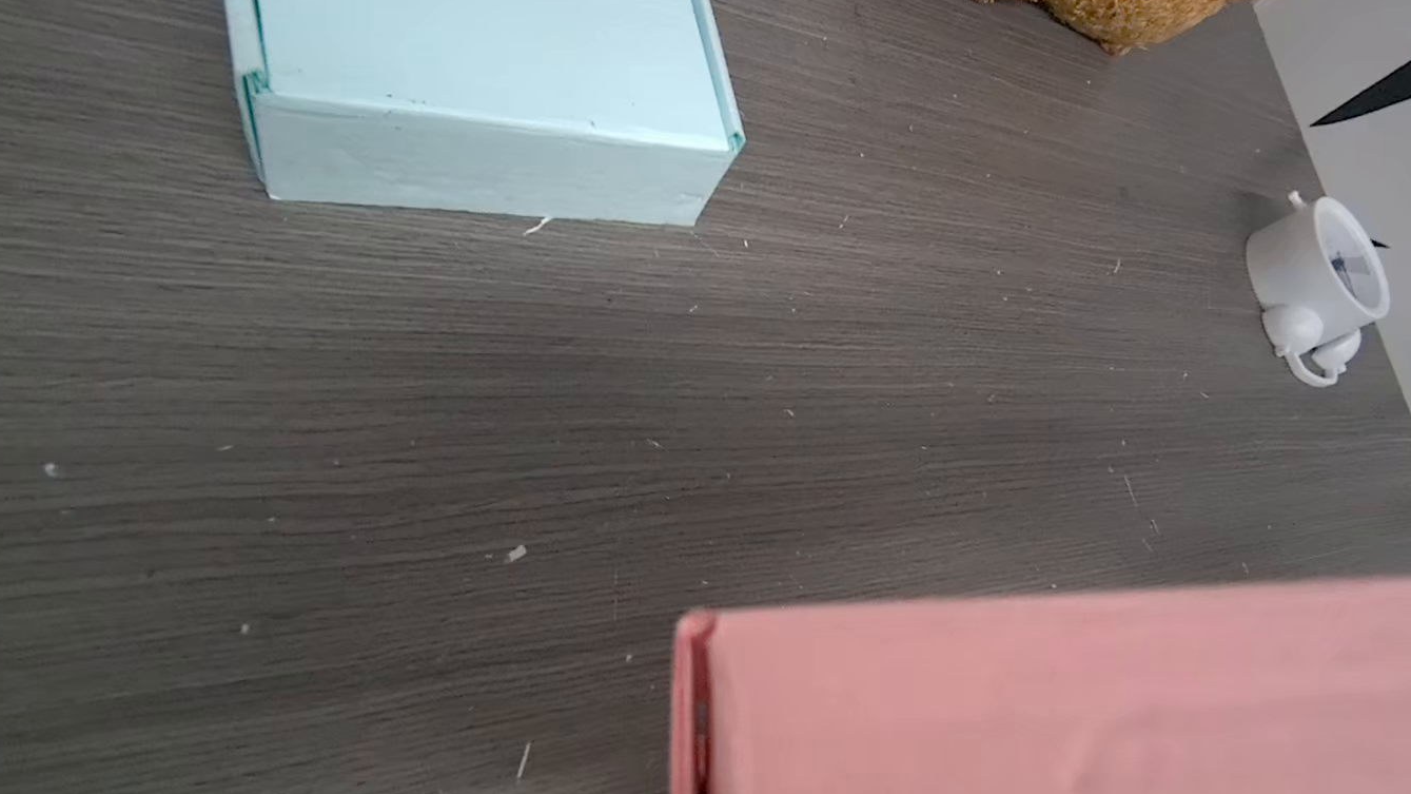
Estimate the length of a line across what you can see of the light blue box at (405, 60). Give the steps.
Physical size ≈ 15.4 cm
Edges: (233, 60), (724, 60)
Size in pixels = 724 - 233 = 491 px
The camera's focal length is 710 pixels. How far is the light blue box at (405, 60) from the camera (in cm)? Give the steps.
Distance = focal length * physical size / size in pixels = 710 * 15.4 / 491 = 22.3 cm
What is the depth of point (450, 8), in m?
0.213
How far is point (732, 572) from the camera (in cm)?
25.3
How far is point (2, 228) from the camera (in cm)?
18.5
